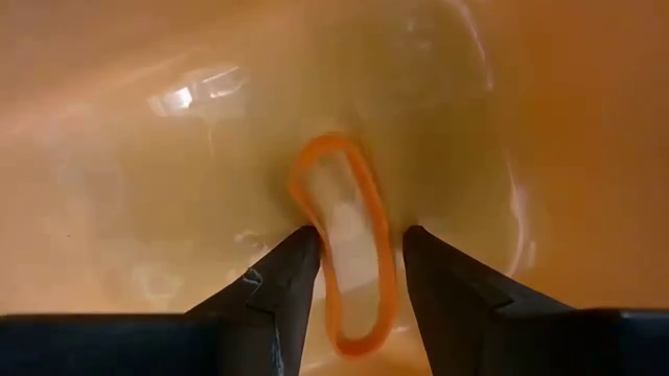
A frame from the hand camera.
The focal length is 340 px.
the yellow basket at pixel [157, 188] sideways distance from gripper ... 0.06 m to the left
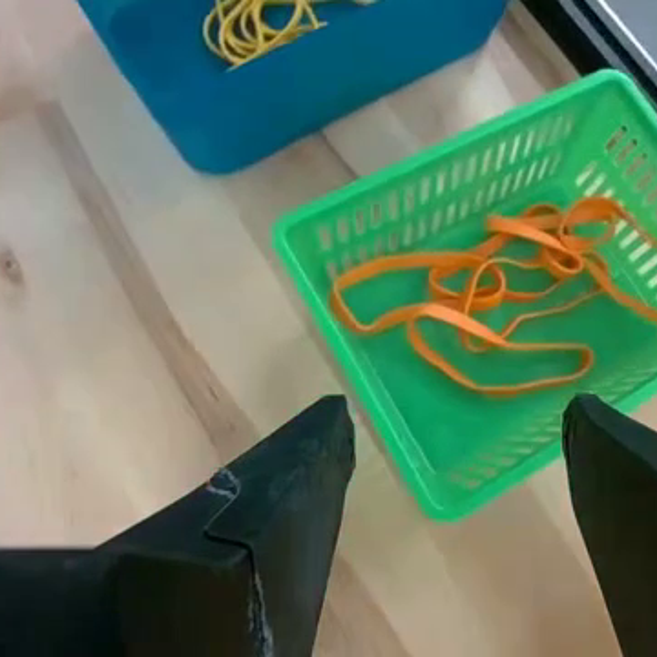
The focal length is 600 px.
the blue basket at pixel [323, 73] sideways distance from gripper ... 0.05 m to the left
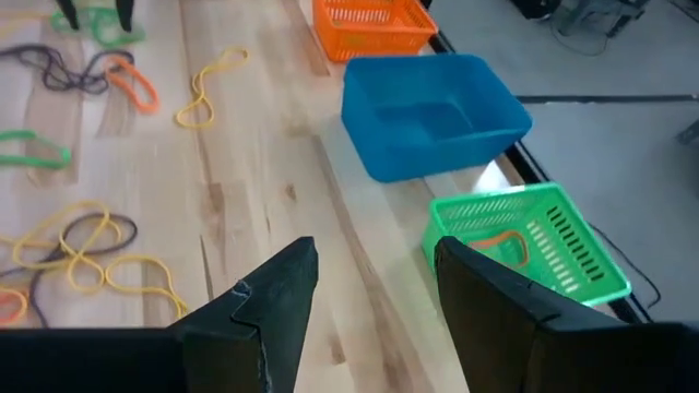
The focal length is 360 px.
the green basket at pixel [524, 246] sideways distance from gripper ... 0.17 m to the right
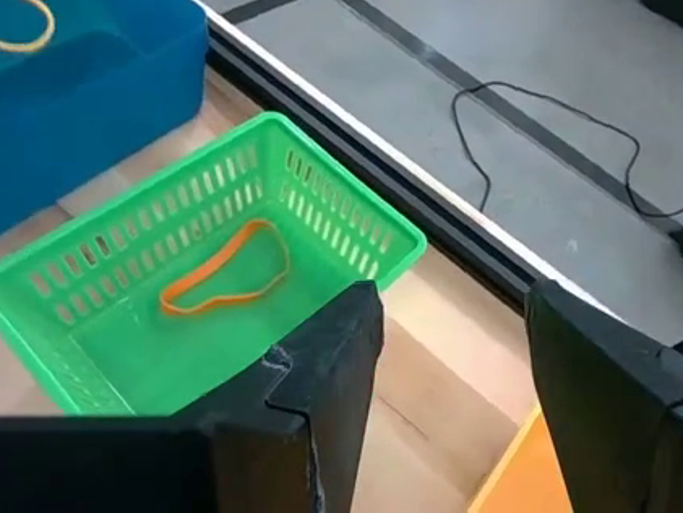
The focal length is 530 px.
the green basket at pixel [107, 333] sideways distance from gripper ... 0.15 m to the left
